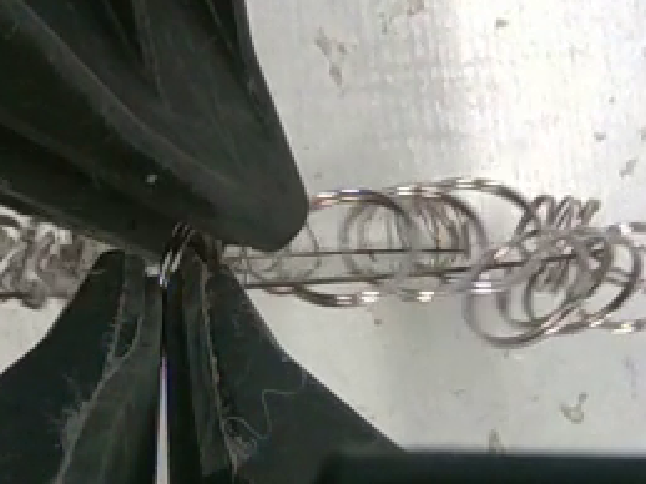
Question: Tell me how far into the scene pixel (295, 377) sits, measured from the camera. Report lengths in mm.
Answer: 100

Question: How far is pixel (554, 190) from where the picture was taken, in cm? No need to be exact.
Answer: 30

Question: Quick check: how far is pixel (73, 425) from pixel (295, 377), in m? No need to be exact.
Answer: 0.02

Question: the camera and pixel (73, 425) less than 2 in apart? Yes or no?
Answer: No

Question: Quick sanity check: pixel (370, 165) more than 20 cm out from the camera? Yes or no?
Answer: Yes

